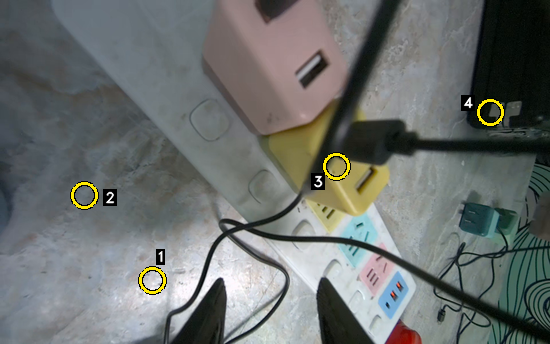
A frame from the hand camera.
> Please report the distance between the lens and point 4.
Maybe 0.233 m.
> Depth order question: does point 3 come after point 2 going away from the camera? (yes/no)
no
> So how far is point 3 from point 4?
approx 0.302 m
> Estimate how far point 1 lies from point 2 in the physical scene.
Estimated: 0.057 m.
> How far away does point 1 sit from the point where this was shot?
About 0.115 m from the camera.
